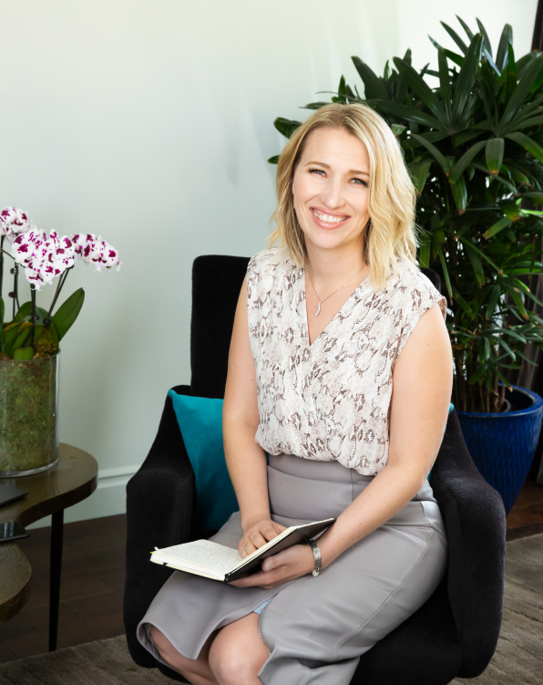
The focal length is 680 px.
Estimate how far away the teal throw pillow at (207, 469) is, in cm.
157.2
